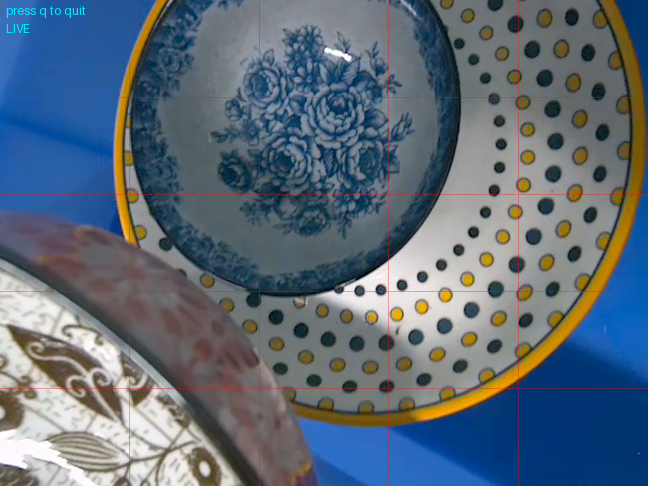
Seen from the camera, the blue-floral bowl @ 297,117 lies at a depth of 23.8 cm.
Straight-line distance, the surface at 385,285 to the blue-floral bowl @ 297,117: 7.5 cm.
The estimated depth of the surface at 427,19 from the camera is 18.8 cm.
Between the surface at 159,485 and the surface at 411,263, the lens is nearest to the surface at 159,485.
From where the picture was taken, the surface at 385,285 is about 24.6 cm away.
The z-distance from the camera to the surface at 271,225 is 23.1 cm.
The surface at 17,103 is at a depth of 23.4 cm.
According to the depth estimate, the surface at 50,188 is 26.7 cm from the camera.
